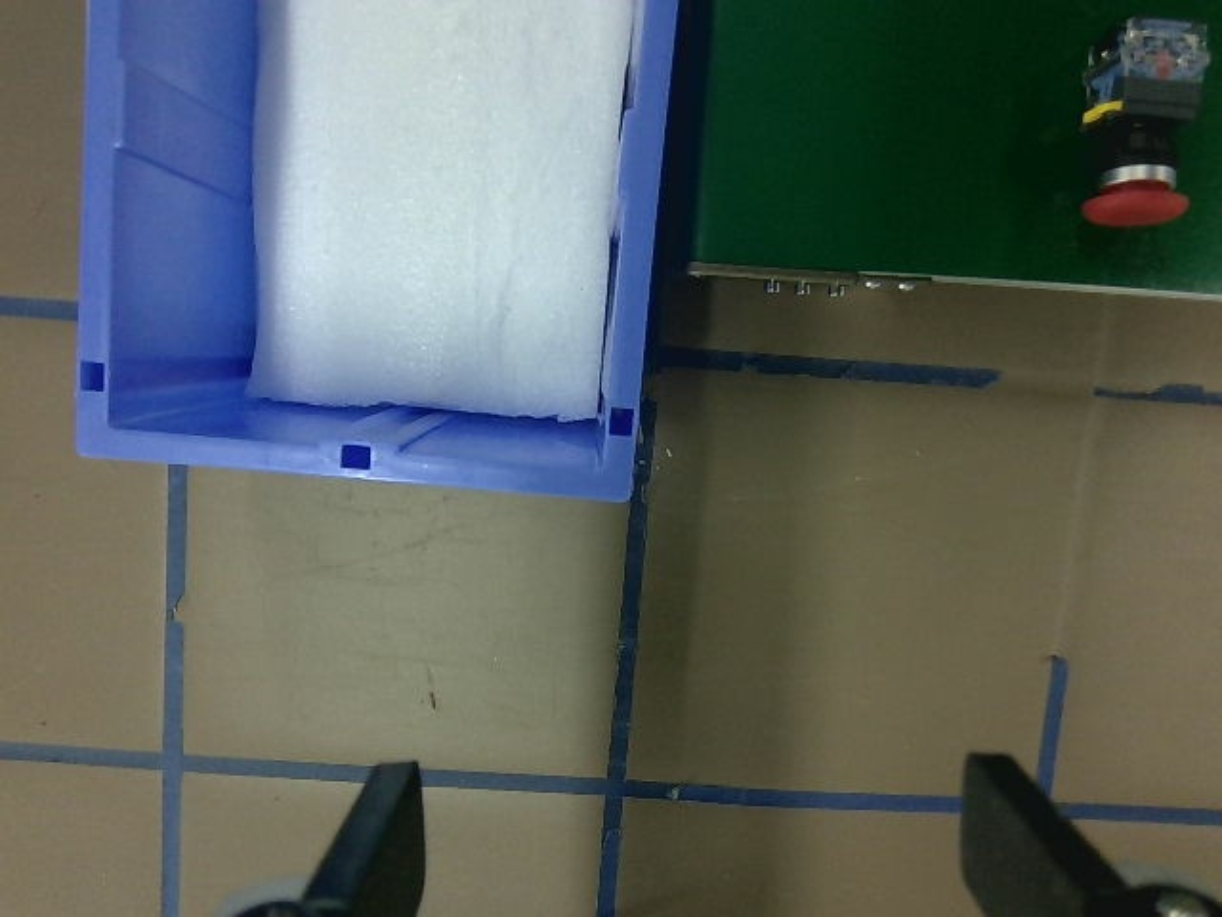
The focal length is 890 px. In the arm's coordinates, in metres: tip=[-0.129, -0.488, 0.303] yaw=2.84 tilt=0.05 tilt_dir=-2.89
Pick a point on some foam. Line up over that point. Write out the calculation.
Foam: at (440, 134)
Where the gripper would land: (620, 519)
Error right in the picture ≈ -0.081 m
Error up in the picture ≈ 0.190 m
Picture right, in the arm's axes = (cos(yaw), sin(yaw)) = (cos(2.84), sin(2.84)) = (-0.955, 0.297)
Picture up, in the arm's axes = (-sin(yaw), cos(yaw)) = (-0.297, -0.955)
Move = error right × picture right + error up × picture up = -0.081 × (-0.955, 0.297) + 0.190 × (-0.297, -0.955) = (0.021, -0.206) m
New position = tip + move = (-0.129, -0.488) + (0.021, -0.206) = (-0.108, -0.694) m
Length of the move = √(0.021² + (-0.206)²) = 0.207 m
Lined up to begin with (within 0.02 m)? 0.207 ≥ 0.02, so no
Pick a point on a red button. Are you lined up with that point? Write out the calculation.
Red button: at (1127, 205)
Where the gripper would land: (620, 519)
Error right in the picture ≈ 0.212 m
Error up in the picture ≈ 0.141 m
Picture right, in the arm's axes = (cos(yaw), sin(yaw)) = (cos(2.84), sin(2.84)) = (-0.955, 0.297)
Picture up, in the arm's axes = (-sin(yaw), cos(yaw)) = (-0.297, -0.955)
Move = error right × picture right + error up × picture up = 0.212 × (-0.955, 0.297) + 0.141 × (-0.297, -0.955) = (-0.244, -0.072) m
New position = tip + move = (-0.129, -0.488) + (-0.244, -0.072) = (-0.373, -0.560) m
Length of the move = √((-0.244)² + (-0.072)²) = 0.254 m
Lined up (within 0.02 m)? 0.254 ≥ 0.02, so no
